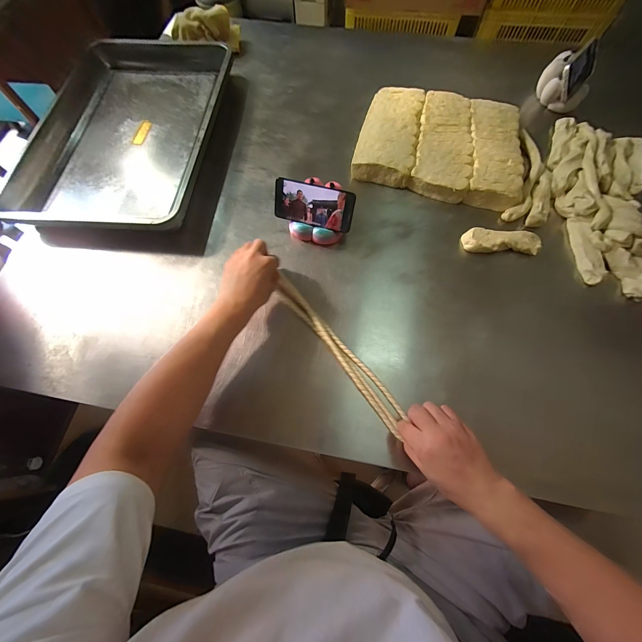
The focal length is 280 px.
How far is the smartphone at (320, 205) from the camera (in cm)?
54.7
